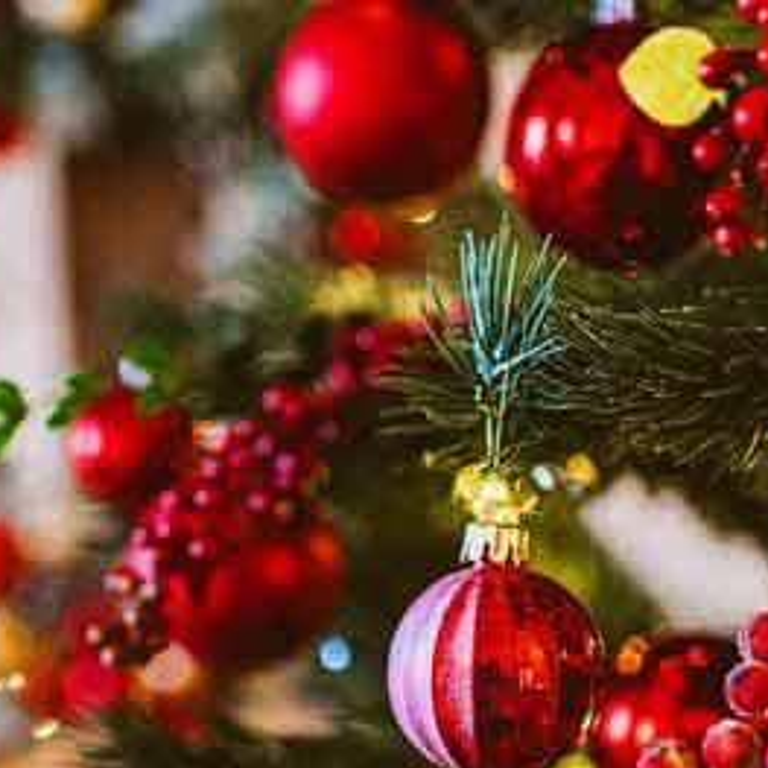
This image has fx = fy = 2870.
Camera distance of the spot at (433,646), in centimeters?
~74.8 centimeters.

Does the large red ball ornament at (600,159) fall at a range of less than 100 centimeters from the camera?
Yes.

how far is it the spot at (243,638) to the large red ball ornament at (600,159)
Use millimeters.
~213 millimeters.

